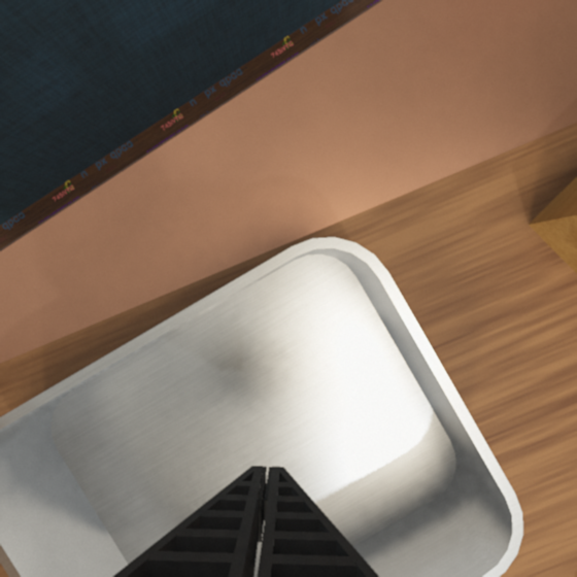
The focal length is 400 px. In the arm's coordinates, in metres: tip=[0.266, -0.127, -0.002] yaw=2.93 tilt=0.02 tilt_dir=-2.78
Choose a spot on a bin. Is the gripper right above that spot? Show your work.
Bin: pixel (265, 399)
Going straight down, the gripper lands at: (273, 421)
Offset right in the image ≈ -0.005 m
Offset up in the image ≈ 0.014 m
Image right, in the arm's axes = (cos(yaw), sin(yaw)) = (cos(2.93), sin(2.93)) = (-0.978, 0.210)
Image up, in the arm's axes = (-sin(yaw), cos(yaw)) = (-0.210, -0.978)
Move = offset right × image right + offset up × image up = -0.005 × (-0.978, 0.210) + 0.014 × (-0.210, -0.978) = (0.002, -0.015) m
Goal = tip + move = (0.266, -0.127) + (0.002, -0.015) = (0.268, -0.142) m
Distance to move = √(0.002² + (-0.015)²) = 0.015 m
Lined up (within 0.02 m)? 0.015 < 0.02, so yes
